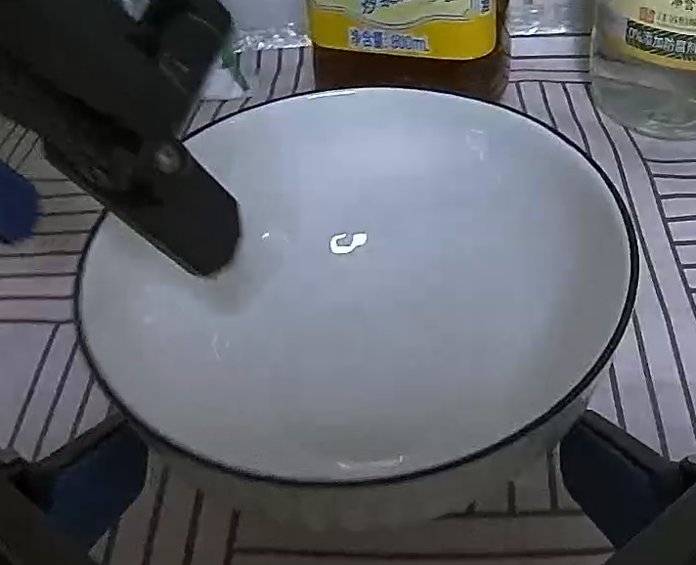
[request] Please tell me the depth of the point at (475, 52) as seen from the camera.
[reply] About 257 millimeters.
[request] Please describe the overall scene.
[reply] A white bowl with a dark rim occupies the centre of the scene, resting on a light surface covering with dark stripes. Dark mechanical parts extend into view from the upper left and from both lower corners. Behind the bowl stand a bottle of brown liquid with a yellow label and a clear bottle.
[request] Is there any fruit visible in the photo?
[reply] No, there is no fruit visible in the photo.
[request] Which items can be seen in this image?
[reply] White bowl, two bottles, striped cloth, dark gripper parts
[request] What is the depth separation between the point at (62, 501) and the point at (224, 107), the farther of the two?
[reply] About 211 millimeters.
